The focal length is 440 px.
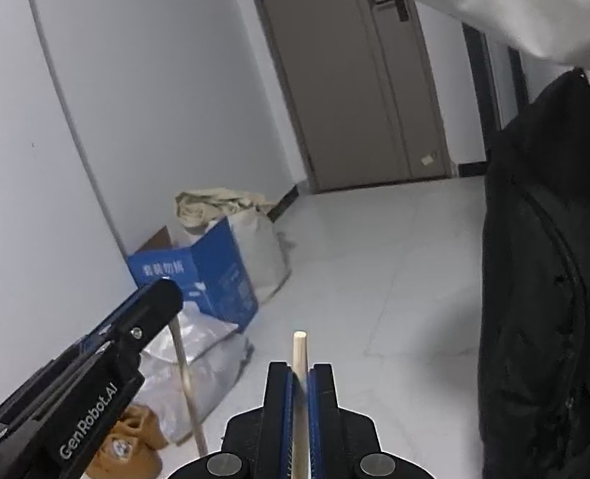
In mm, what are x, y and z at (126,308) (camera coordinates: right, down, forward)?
(-76, 30, 186)

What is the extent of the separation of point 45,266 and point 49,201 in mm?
189

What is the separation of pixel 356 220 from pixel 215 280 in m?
0.954

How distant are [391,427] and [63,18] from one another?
154.9cm

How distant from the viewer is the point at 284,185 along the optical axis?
252.6cm

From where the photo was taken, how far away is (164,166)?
162.6 cm

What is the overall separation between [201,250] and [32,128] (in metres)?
0.645

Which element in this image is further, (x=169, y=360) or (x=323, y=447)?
(x=169, y=360)

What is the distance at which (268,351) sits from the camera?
1.353 m

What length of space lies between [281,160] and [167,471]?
6.147 feet

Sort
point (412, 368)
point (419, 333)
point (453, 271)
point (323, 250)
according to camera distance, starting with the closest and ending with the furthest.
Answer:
point (412, 368) < point (419, 333) < point (453, 271) < point (323, 250)

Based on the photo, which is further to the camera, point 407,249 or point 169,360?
point 407,249

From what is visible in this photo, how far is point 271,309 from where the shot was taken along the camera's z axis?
1.581 meters

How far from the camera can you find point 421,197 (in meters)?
2.165

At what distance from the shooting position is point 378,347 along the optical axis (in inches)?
48.41

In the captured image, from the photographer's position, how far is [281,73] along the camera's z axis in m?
2.374

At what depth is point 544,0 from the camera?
0.176 m

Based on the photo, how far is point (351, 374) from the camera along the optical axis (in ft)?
3.793

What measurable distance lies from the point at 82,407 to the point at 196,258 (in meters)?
1.201

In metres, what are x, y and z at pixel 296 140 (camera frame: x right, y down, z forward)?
(0.006, -0.574, 2.530)

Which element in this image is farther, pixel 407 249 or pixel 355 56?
pixel 355 56

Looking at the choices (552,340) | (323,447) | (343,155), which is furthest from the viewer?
(343,155)

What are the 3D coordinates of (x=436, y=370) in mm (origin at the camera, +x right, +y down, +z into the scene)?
(370, 338, 1073)
